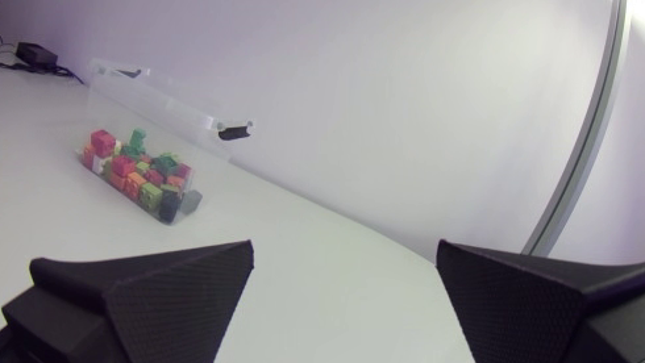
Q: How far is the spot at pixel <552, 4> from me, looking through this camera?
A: roughly 623 millimeters
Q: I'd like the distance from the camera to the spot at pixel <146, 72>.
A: roughly 506 millimeters
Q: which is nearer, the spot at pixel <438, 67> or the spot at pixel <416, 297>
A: the spot at pixel <416, 297>
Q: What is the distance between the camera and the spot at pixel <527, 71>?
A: roughly 692 millimeters
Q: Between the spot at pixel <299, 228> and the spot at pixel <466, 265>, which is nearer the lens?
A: the spot at pixel <466, 265>
